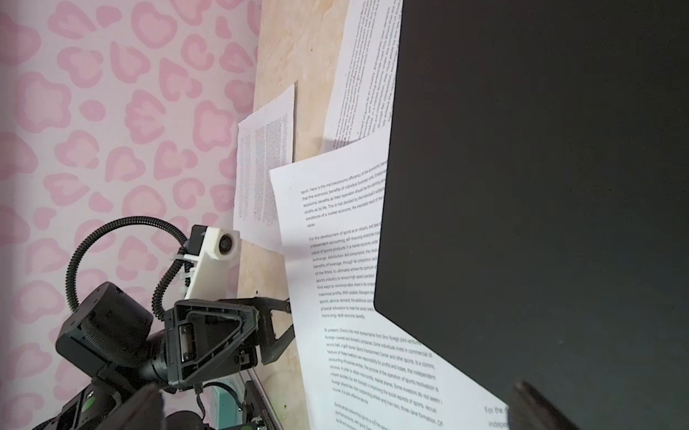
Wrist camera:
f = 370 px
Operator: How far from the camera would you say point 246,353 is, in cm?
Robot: 39.0 centimetres
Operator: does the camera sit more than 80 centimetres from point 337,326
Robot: No
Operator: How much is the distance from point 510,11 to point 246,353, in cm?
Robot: 36.0 centimetres
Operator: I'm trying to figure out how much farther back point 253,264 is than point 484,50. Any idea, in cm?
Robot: 39.0 centimetres
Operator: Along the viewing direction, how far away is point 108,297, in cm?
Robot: 36.3 centimetres
